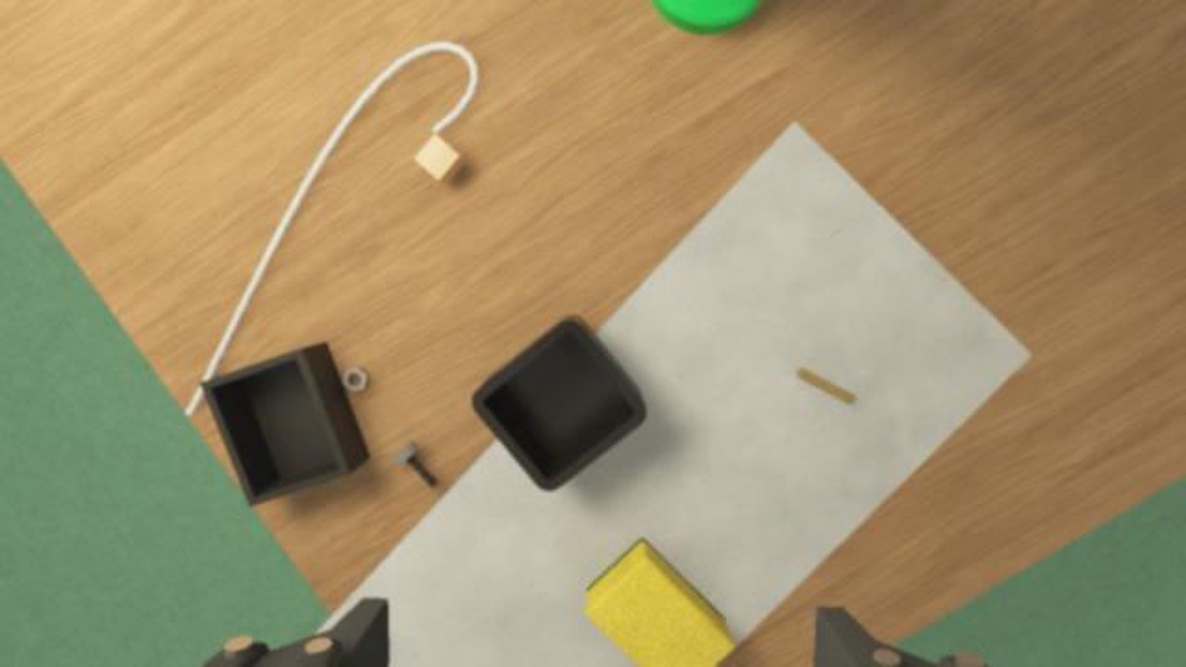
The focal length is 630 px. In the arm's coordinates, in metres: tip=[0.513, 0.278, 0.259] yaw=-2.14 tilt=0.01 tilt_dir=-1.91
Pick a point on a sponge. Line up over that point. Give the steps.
Sponge: at (656, 612)
Going straight down, the gripper lands at: (598, 377)
Offset right in the picture ≈ 0.044 m
Offset up in the picture ≈ -0.163 m
Picture right, in the arm's axes = (cos(yaw), sin(yaw)) = (cos(-2.14), sin(-2.14)) = (-0.539, -0.842)
Picture up, in the arm's axes = (-sin(yaw), cos(yaw)) = (0.842, -0.539)
Move = offset right × picture right + offset up × picture up = 0.044 × (-0.539, -0.842) + (-0.163) × (0.842, -0.539) = (-0.161, 0.051) m
Target = tip + move = (0.513, 0.278) + (-0.161, 0.051) = (0.352, 0.329) m
Distance to move = √((-0.161)² + 0.051²) = 0.169 m
Lined up before the move (within 0.02 m)? 0.169 ≥ 0.02, so no
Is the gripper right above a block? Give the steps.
Block: at (440, 160)
Going straight down, the gripper lands at: (598, 377)
Offset right in the picture ≈ -0.112 m
Offset up in the picture ≈ 0.153 m
Picture right, in the arm's axes = (cos(yaw), sin(yaw)) = (cos(-2.14), sin(-2.14)) = (-0.539, -0.842)
Picture up, in the arm's axes = (-sin(yaw), cos(yaw)) = (0.842, -0.539)
Move = offset right × picture right + offset up × picture up = -0.112 × (-0.539, -0.842) + 0.153 × (0.842, -0.539) = (0.189, 0.012) m
Target = tip + move = (0.513, 0.278) + (0.189, 0.012) = (0.702, 0.290) m
Distance to move = √(0.189² + 0.012²) = 0.189 m
Lined up (within 0.02 m)? 0.189 ≥ 0.02, so no
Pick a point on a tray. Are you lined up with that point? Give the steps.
Tray: at (286, 423)
Going straight down, the gripper lands at: (598, 377)
Offset right in the picture ≈ -0.234 m
Offset up in the picture ≈ -0.038 m
Picture right, in the arm's axes = (cos(yaw), sin(yaw)) = (cos(-2.14), sin(-2.14)) = (-0.539, -0.842)
Picture up, in the arm's axes = (-sin(yaw), cos(yaw)) = (0.842, -0.539)
Move = offset right × picture right + offset up × picture up = -0.234 × (-0.539, -0.842) + (-0.038) × (0.842, -0.539) = (0.094, 0.218) m
Target = tip + move = (0.513, 0.278) + (0.094, 0.218) = (0.607, 0.496) m
Distance to move = √(0.094² + 0.218²) = 0.237 m
Lined up (within 0.02 m)? 0.237 ≥ 0.02, so no
